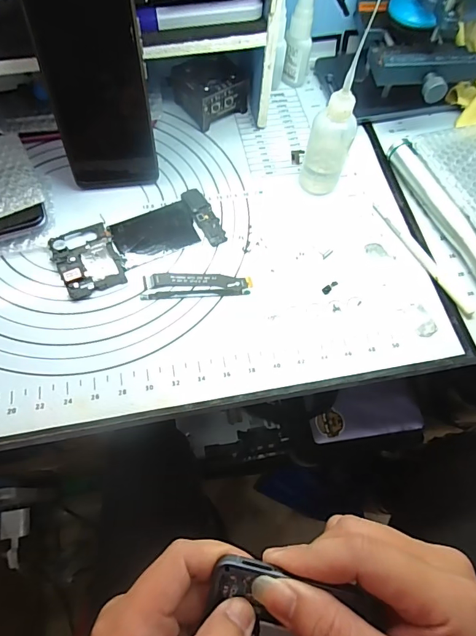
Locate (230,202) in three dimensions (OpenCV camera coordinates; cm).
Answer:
(-0.7, -10.7, 39.1)

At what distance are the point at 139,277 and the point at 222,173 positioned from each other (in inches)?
5.37

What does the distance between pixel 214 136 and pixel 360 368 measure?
0.894 feet

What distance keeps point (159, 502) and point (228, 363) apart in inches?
15.64

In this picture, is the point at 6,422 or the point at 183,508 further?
the point at 183,508

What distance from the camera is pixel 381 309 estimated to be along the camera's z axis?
35.1 cm

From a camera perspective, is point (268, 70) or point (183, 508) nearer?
point (268, 70)

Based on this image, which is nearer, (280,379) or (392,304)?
(280,379)

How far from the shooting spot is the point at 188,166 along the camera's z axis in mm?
407

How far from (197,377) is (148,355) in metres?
0.042

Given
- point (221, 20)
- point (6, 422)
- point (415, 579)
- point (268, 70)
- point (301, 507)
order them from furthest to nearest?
point (301, 507) → point (268, 70) → point (221, 20) → point (6, 422) → point (415, 579)

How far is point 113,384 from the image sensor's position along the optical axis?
0.311m

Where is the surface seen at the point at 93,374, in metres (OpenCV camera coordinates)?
(-0.110, 0.043, 0.313)

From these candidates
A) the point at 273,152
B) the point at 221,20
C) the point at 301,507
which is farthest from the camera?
the point at 301,507

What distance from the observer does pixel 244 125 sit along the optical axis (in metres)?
0.433

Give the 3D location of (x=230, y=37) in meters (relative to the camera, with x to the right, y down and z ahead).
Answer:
(-0.007, -0.232, 0.351)

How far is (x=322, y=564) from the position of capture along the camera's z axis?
7.32 inches

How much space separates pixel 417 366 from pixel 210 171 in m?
0.257

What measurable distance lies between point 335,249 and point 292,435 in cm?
49.2

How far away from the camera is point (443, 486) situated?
52.5cm

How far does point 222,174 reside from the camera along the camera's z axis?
40.5 cm

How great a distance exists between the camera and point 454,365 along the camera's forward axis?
1.110ft

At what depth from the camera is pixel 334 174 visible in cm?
38.4
